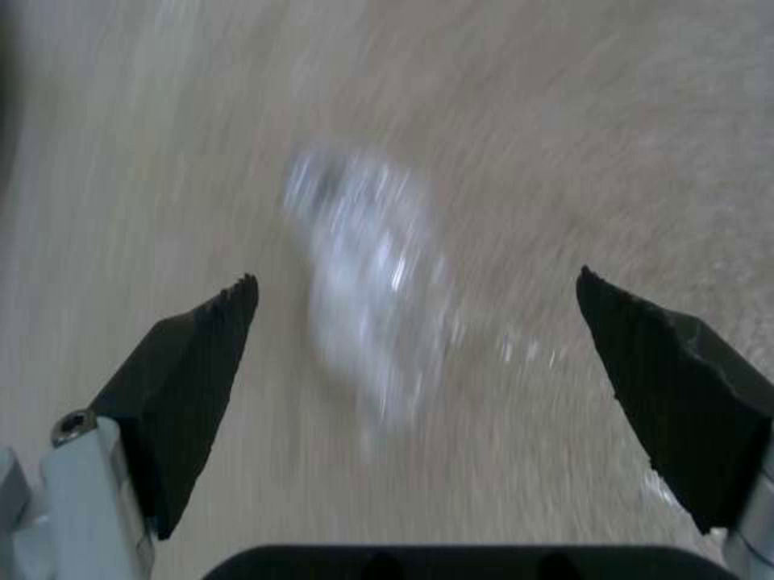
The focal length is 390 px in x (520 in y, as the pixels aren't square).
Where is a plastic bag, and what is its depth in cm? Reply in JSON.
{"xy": [359, 212], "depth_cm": 26.5}
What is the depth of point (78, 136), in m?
0.323
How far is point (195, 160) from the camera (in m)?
0.296
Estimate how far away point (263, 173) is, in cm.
28.2
